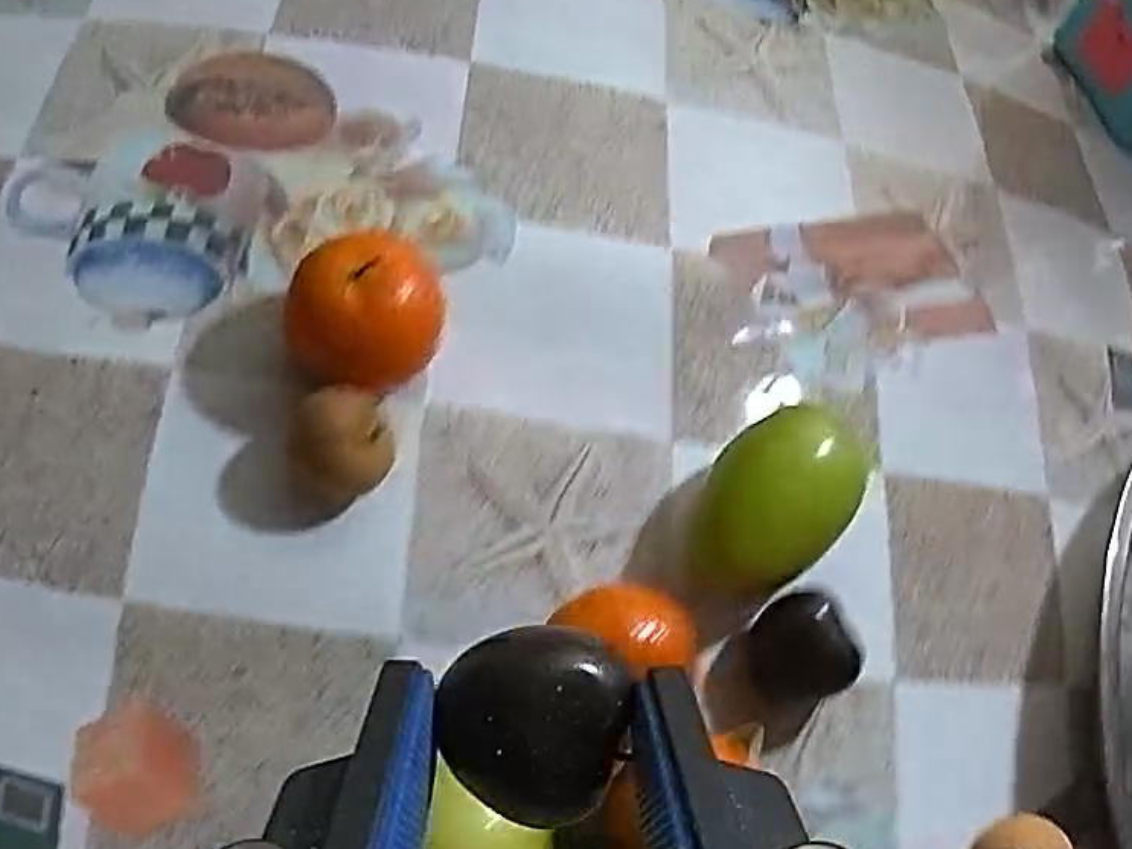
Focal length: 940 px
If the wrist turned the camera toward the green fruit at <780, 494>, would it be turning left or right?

right

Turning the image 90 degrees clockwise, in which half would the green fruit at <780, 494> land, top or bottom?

bottom

